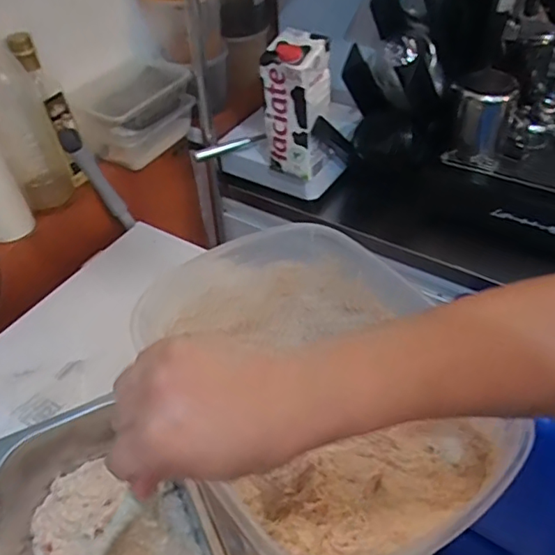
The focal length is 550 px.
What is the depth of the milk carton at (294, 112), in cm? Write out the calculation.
Edges: (294, 28), (294, 176)
Real span ≈ 22.0 cm
Apparent span = 176 - 28 = 148 px
Distance = focal length × real span / apparent span = 550 × 22.0 / 148 = 81.8 cm
